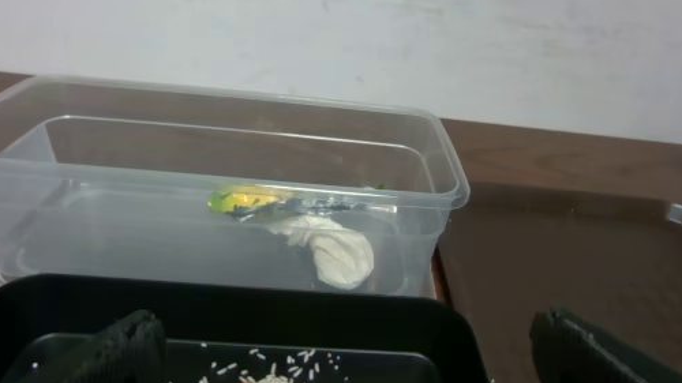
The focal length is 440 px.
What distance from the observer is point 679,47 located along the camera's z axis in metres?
0.56

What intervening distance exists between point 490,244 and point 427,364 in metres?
0.14

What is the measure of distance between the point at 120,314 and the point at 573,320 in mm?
261

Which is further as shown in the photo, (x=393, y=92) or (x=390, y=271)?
(x=393, y=92)

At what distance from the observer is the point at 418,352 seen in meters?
0.29

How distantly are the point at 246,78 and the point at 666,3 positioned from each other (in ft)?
1.76

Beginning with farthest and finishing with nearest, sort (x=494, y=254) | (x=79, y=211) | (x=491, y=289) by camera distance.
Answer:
(x=494, y=254) > (x=491, y=289) > (x=79, y=211)

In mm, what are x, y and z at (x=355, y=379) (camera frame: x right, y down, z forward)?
(9, 111, 266)

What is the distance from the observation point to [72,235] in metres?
0.28

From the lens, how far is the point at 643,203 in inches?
17.91

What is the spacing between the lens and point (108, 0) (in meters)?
0.53

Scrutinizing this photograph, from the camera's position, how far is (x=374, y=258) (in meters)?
0.28

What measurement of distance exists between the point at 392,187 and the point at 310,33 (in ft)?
0.86

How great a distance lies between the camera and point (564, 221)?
427mm

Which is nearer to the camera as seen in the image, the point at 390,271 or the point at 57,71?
the point at 390,271

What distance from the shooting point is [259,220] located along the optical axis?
0.26m

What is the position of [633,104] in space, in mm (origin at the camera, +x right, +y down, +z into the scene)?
(407, -121, 602)

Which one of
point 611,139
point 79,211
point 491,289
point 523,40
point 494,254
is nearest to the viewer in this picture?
point 79,211

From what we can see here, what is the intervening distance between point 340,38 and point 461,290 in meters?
0.36

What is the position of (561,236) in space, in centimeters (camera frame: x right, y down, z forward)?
(20.4, 4.1, 40.7)

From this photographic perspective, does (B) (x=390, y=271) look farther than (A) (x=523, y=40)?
No

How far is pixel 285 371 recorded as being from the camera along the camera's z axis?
0.27m

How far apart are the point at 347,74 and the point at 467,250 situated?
303 millimetres
